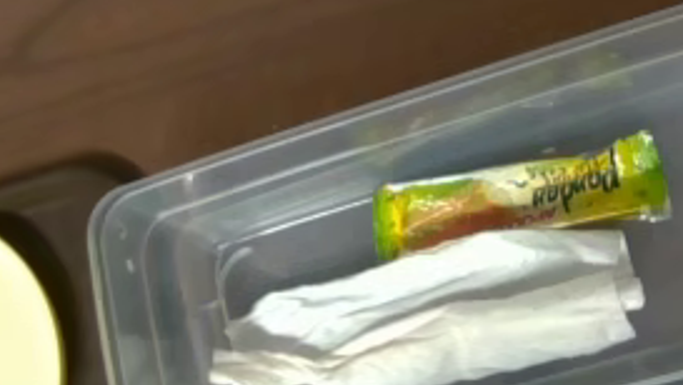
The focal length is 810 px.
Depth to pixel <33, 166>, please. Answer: about 0.469 m
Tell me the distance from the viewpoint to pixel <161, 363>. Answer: about 0.378 m
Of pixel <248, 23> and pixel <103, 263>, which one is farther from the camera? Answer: pixel <248, 23>
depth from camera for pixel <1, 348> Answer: about 0.446 m
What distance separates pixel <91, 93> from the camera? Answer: about 0.470 m
